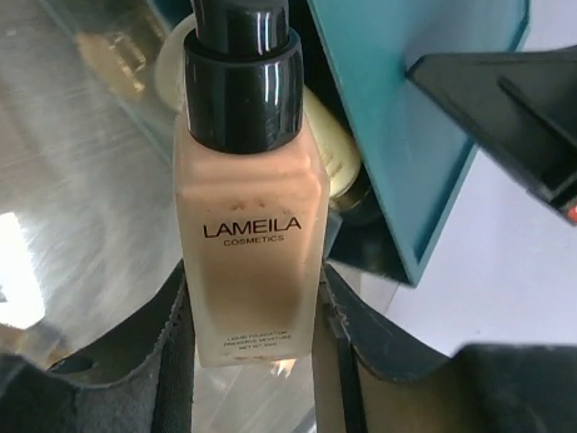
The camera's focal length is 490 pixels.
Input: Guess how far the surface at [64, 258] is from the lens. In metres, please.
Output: 0.276
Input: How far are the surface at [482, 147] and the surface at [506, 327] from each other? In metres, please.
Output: 0.508
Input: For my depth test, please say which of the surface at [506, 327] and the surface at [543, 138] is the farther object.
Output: surface at [506, 327]
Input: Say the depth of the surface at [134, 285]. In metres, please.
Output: 0.325
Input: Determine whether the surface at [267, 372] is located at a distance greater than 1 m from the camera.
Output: No
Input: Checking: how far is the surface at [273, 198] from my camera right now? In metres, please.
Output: 0.100
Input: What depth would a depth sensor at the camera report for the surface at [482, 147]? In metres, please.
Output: 0.221
